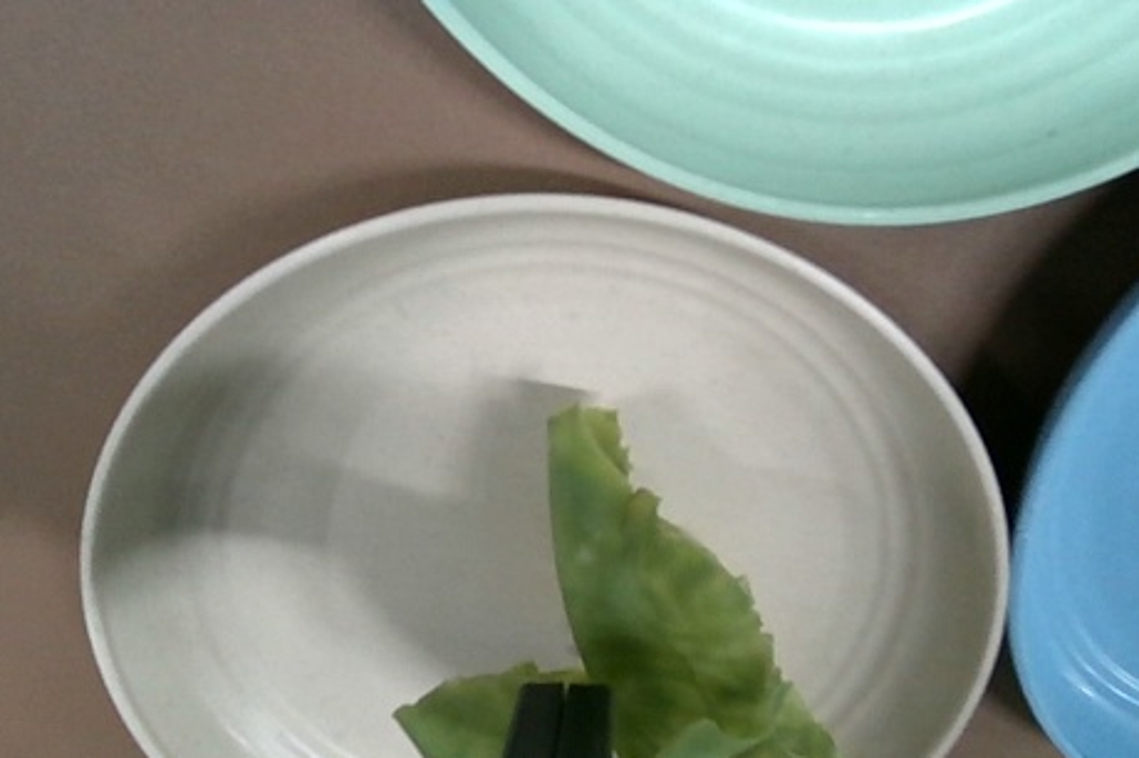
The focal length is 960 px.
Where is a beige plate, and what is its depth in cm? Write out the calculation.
Location: (159, 447)
Edges: (86, 508), (1004, 527)
Size in the image = √((1004 − 86)² + (527 − 508)²) = 918 px
Actual size ≈ 18.3 cm
Distance from the camera = focal length × actual size / size in the image = 960 × 18.3 / 918 = 19.1 cm
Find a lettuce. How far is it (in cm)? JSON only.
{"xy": [662, 632], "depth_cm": 16.9}
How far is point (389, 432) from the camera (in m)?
0.20
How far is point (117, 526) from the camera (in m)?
0.19
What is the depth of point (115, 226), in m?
0.19
